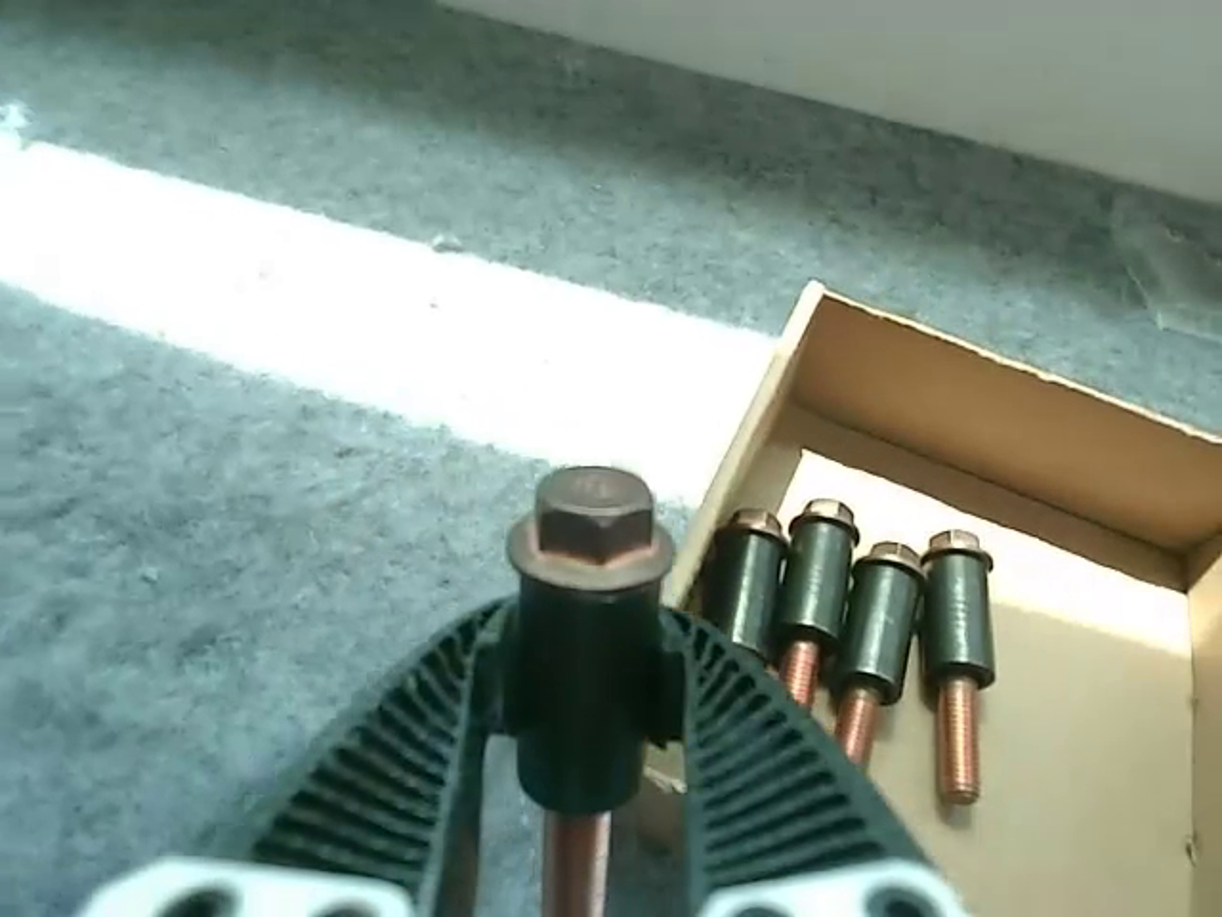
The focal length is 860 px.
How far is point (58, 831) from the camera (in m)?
0.185
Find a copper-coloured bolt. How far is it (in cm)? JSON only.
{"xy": [590, 520], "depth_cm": 10.3}
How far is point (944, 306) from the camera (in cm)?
34.3
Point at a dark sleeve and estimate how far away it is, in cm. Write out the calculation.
Location: (579, 707)
Edge pixels: (503, 691), (661, 691)
Apparent span = 661 − 503 = 158 px
Actual span ≈ 2.1 cm
Distance = focal length × actual span ÷ apparent span = 860 × 2.1 ÷ 158 = 11.4 cm
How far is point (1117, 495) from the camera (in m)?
0.269
